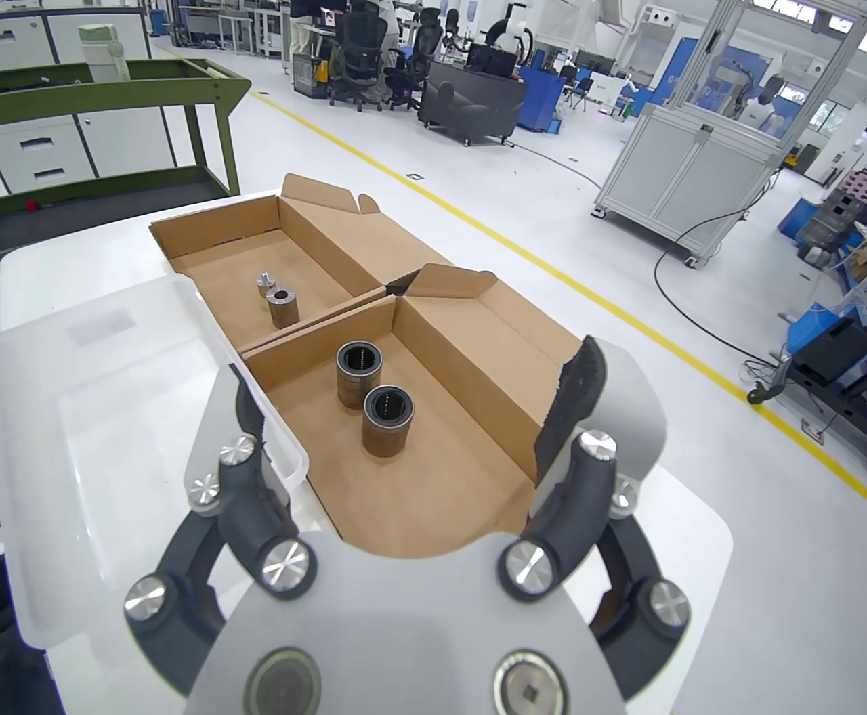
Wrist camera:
### The translucent plastic bin seen at (106, 383) is how far from the camera? Roughly is fine. Answer in a sentence.
The translucent plastic bin seen at (106, 383) sits about 0.37m away.

### How wide should I open the fingers to get around the metal bushing seen at (389, 410)? Roughly is fine. Answer in a sentence.
It's about 0.05m across.

### The translucent plastic bin seen at (106, 383) is how far from the cardboard box seen at (477, 358)? Roughly is fine. Tell me briefly.
Roughly 0.45m in a straight line.

### What depth does the camera see the cardboard box seen at (477, 358) at? Roughly is fine. Answer in a sentence.
I'd say 0.41m.

